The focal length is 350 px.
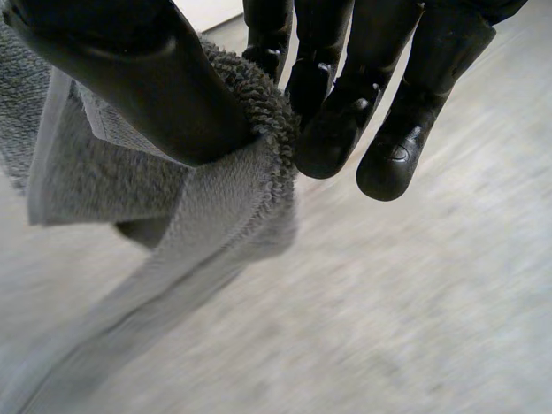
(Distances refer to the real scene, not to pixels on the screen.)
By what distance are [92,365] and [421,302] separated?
52.8 centimetres

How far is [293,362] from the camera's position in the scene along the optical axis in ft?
1.746

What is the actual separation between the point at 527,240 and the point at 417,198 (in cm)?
19.6

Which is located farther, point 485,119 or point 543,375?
point 485,119

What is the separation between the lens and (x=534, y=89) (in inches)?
30.01

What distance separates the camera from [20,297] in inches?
23.13

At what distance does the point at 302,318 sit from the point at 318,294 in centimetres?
4.9

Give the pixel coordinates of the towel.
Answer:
[135,187]

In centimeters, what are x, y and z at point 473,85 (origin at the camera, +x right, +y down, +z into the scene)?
(45.0, -27.7, 78.4)

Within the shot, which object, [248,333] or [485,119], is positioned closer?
[248,333]

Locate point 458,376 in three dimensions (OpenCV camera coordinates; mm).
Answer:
(271, 252, 517)

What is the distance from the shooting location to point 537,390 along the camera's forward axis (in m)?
0.505

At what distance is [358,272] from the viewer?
23.53 inches

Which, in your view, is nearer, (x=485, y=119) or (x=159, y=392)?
(x=159, y=392)

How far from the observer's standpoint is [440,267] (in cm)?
59.7

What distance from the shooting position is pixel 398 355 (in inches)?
20.98

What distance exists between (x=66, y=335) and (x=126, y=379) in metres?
0.127

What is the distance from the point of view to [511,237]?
616 millimetres
